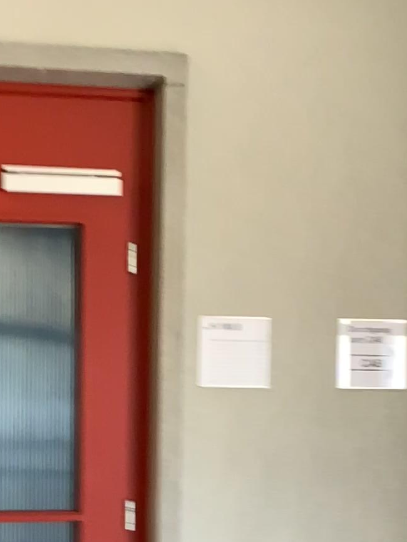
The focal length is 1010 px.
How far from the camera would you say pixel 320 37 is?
3150 millimetres

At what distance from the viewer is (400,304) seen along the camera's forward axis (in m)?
3.14

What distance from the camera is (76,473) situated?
9.76 ft

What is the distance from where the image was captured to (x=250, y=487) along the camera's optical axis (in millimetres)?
2988

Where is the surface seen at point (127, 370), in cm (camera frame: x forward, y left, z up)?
(301, 23, -30)

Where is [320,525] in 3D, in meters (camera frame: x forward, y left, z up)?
(3.03, -0.36, -0.77)

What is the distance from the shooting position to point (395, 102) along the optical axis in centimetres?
319

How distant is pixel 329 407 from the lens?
121 inches

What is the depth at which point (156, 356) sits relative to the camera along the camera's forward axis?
9.85 feet

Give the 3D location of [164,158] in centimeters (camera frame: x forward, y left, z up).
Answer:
(303, 11, 33)

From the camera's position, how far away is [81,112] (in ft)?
10.1

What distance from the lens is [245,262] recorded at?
9.98 feet
